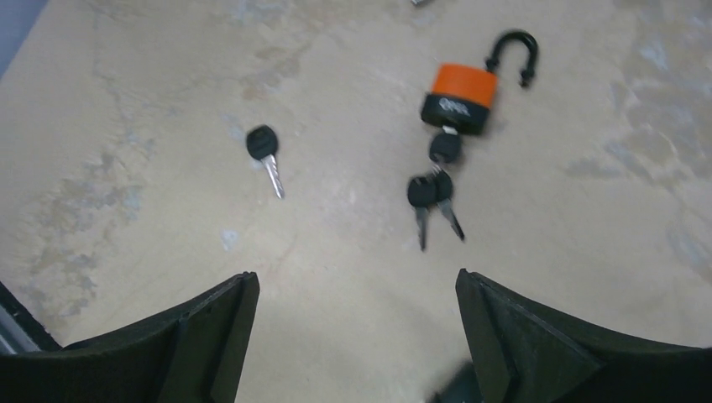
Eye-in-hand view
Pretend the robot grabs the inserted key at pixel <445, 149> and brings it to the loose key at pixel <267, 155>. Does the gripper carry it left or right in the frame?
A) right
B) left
B
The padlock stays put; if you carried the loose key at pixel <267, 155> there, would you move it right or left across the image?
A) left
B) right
B
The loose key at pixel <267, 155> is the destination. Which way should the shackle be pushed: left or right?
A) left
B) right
A
